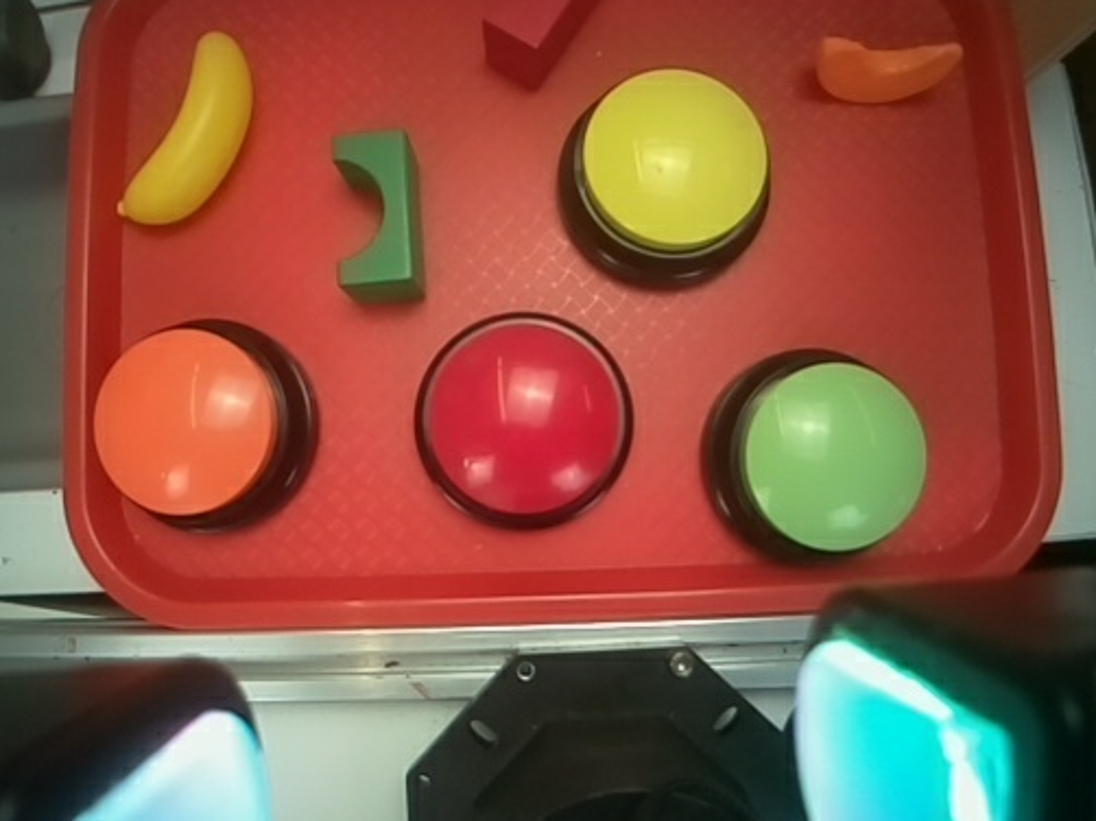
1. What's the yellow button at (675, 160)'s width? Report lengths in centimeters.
7.7 cm
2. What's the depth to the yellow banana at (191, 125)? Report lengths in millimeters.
297 mm
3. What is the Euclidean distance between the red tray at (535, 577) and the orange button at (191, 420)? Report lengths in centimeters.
15.2 cm
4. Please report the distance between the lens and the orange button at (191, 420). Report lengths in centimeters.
27.4 cm
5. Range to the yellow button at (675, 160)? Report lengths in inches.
11.0 in
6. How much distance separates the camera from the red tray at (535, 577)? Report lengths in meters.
0.307 m
